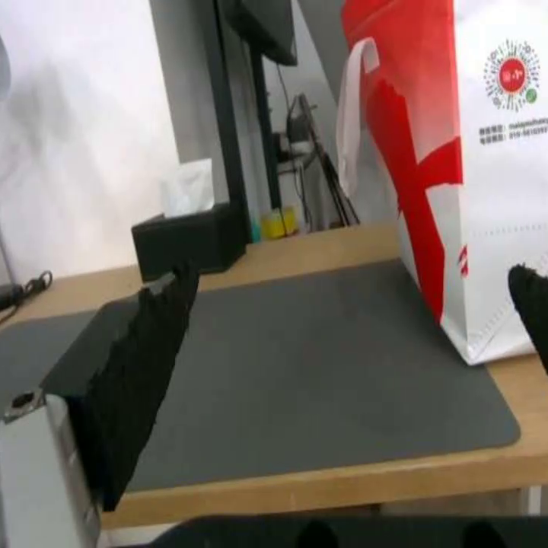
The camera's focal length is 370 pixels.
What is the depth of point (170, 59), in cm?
91.2
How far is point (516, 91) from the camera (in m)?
0.312
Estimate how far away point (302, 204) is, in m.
2.185
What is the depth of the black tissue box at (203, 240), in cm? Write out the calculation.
Physical size ≈ 23.2 cm
Edges: (136, 253), (245, 233)
Apparent size = √((245 - 136)² + (253 - 233)²) = 111 px
Depth = focal length · physical size / apparent size = 370 · 23.2 / 111 = 77.3 cm
